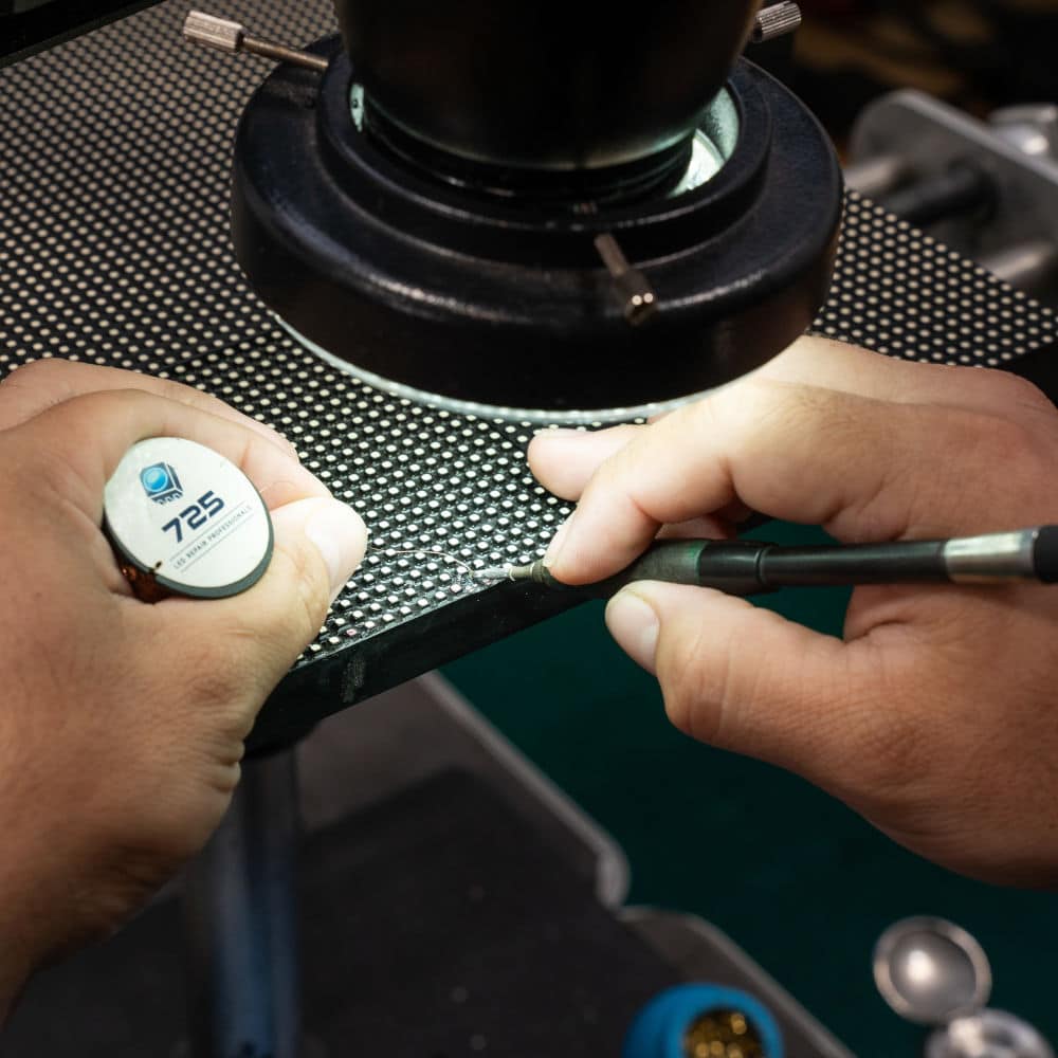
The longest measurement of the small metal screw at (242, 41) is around 2.5 cm.
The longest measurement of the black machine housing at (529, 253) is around 9.1 cm.
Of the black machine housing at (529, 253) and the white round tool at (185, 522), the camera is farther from the white round tool.
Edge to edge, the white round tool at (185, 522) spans 3.2 cm.
